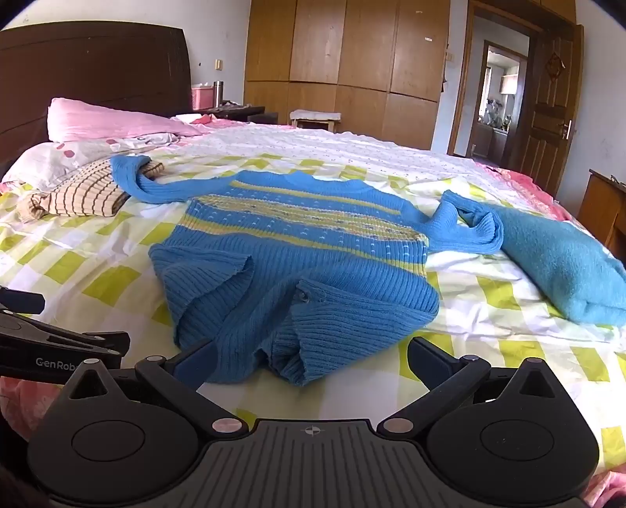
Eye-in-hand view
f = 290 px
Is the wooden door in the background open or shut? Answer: The wooden door is open.
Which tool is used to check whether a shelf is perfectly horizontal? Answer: A spirit level
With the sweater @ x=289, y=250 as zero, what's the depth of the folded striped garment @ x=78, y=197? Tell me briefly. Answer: by 8.2 cm
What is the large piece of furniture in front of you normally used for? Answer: Sleeping and resting
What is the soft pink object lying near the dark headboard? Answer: A pillow
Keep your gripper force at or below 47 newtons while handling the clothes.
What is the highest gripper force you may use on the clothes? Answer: 47 newtons
